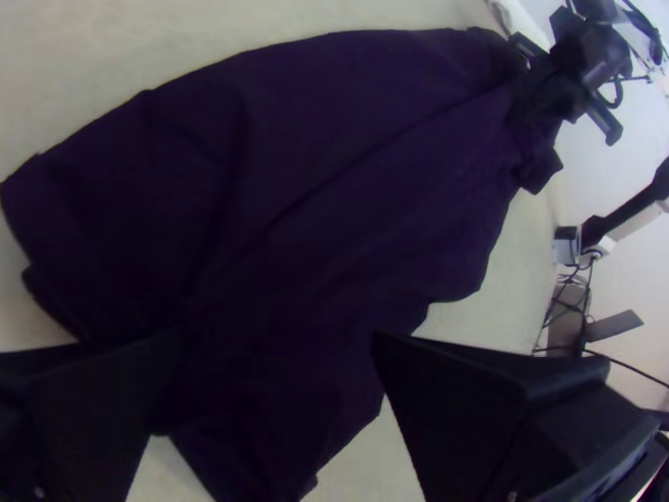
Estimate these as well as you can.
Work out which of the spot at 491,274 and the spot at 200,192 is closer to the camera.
the spot at 200,192
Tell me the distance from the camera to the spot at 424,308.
approximately 181 mm
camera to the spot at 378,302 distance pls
approximately 151 mm
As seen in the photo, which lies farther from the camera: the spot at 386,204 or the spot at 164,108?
the spot at 386,204
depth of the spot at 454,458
approximately 60 mm
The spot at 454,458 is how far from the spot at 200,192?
approximately 117 mm
